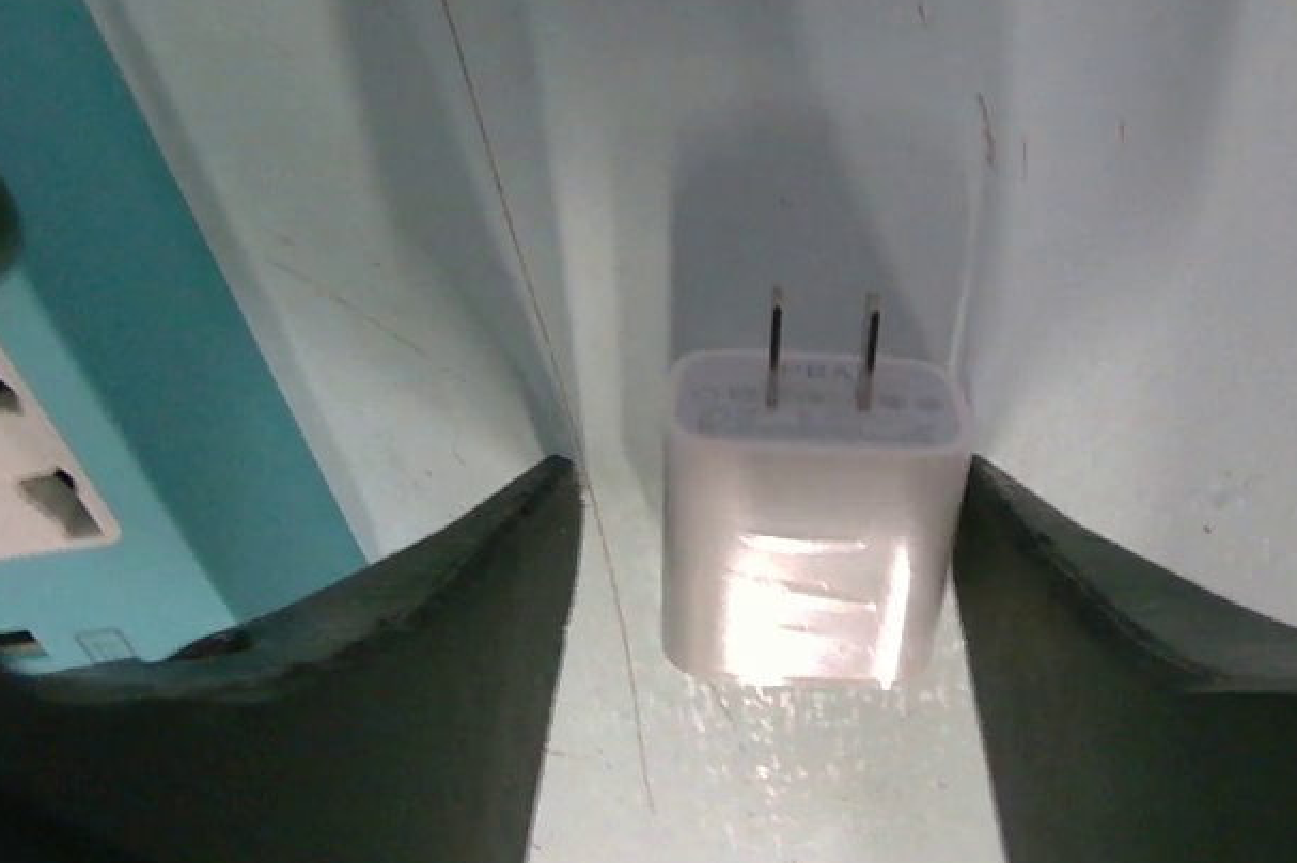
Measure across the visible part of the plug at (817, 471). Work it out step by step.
True span ≈ 4.8 cm
Edge pixels: (813, 679), (820, 352)
Span in the image = √((820 − 813)² + (679 − 352)²) = 327 px
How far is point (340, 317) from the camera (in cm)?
13.8
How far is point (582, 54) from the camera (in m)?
0.119
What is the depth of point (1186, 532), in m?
0.156
